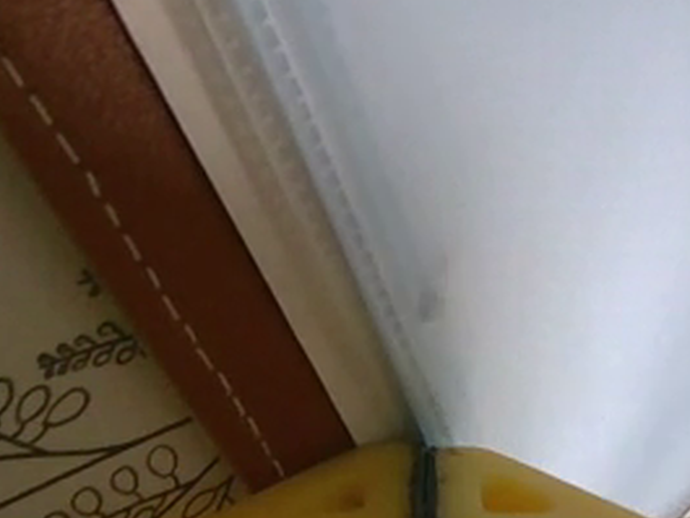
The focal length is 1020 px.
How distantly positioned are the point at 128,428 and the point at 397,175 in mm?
28

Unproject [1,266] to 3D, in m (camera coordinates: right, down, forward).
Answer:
(-0.023, 0.000, 0.069)

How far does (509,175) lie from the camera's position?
0.08 meters

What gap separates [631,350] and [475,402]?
0.78 inches

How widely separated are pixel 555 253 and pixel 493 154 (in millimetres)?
14

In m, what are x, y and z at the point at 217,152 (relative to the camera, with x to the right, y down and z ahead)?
(-0.009, -0.007, 0.069)

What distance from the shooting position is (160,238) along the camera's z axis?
0.231ft

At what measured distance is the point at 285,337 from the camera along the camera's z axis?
80 millimetres

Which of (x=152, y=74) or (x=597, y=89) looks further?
(x=597, y=89)

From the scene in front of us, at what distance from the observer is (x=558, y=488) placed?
0.08 metres

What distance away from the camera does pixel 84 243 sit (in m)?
0.07

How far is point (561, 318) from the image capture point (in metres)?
0.09

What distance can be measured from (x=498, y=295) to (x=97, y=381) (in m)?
0.03

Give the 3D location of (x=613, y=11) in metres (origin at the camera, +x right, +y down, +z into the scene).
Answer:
(0.023, -0.021, 0.082)

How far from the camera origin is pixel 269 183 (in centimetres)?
7.2

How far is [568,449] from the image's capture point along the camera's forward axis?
102mm

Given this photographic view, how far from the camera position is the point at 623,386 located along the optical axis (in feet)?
0.34
